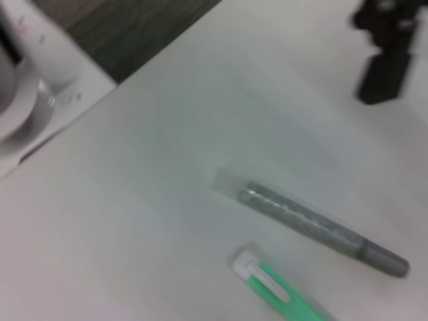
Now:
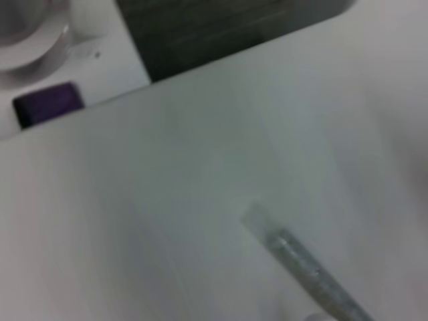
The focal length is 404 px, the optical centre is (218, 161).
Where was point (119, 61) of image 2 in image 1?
[99, 95]
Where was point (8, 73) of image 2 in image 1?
[6, 142]
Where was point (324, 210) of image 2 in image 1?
[282, 153]
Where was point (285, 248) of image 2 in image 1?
[255, 197]
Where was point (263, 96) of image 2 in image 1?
[196, 77]
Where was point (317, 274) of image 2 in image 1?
[289, 208]
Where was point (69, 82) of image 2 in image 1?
[62, 130]
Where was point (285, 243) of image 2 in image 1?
[254, 193]
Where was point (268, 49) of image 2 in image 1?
[187, 36]
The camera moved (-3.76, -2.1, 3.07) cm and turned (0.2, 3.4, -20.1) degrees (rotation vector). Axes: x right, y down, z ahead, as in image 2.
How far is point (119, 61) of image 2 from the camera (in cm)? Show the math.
Same point in image 1: (99, 95)
Lens distortion: small
With the camera's turn undone = (99, 95) rotated by (-0.2, -3.4, 20.1) degrees = (104, 54)
Shift in x = 104 − 119 = -15 px
Pixels from centre = 104 − 218 = -114 px
Depth = (focal length × move right − pixels from centre × move ahead) / shift = (404 × (-3.76) − (-114) × 3.07) / (-15) = (-1519.04 − (-349.98)) / (-15) = -1169.06 / (-15) = 77.9 cm
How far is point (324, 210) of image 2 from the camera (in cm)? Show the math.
Same point in image 1: (282, 153)
Lens distortion: small
With the camera's turn undone = (282, 153) rotated by (-0.2, -3.4, 20.1) degrees = (257, 173)
Shift in x = 257 − 324 = -67 px
Pixels from centre = 257 − 218 = 39 px
Depth = (focal length × move right − pixels from centre × move ahead) / shift = (404 × (-3.76) − 39 × 3.07) / (-67) = (-1519.04 − 119.73) / (-67) = -1638.77 / (-67) = 24.5 cm
